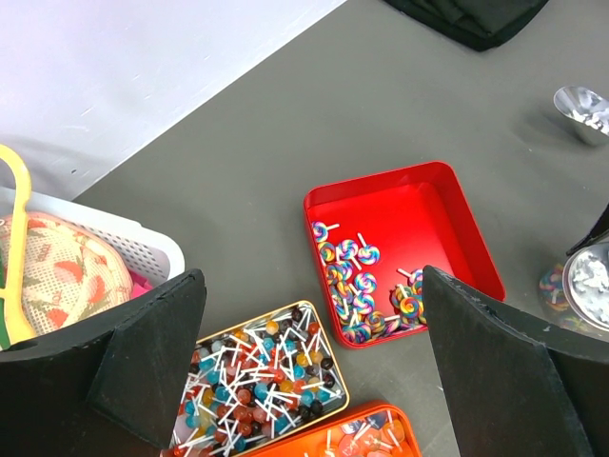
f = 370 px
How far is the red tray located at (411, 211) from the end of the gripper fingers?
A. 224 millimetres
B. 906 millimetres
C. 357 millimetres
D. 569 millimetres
C
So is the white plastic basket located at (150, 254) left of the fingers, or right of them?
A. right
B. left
B
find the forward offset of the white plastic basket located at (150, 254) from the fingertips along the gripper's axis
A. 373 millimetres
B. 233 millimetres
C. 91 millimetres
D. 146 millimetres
D
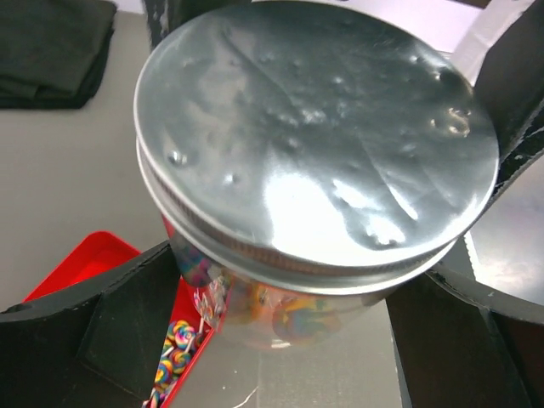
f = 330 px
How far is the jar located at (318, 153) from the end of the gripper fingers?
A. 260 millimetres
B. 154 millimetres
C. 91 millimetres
C
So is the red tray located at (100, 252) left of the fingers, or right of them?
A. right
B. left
B
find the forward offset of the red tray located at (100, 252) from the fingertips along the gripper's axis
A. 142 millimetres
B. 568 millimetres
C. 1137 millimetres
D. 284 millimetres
A
